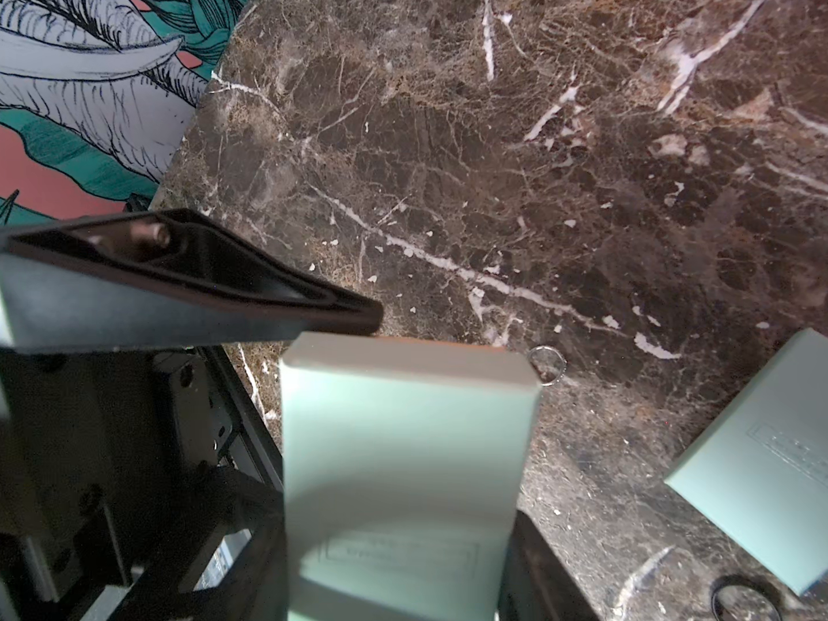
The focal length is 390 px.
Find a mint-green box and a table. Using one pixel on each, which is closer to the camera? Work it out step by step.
Mint-green box: pixel (408, 466), depth ≈ 8.0 cm
Table: pixel (617, 167), depth ≈ 22.3 cm
Compare the depths: 8.0 < 22.3
Closer to the camera: mint-green box
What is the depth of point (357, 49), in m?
0.354
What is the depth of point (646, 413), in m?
0.201
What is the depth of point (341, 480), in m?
0.082
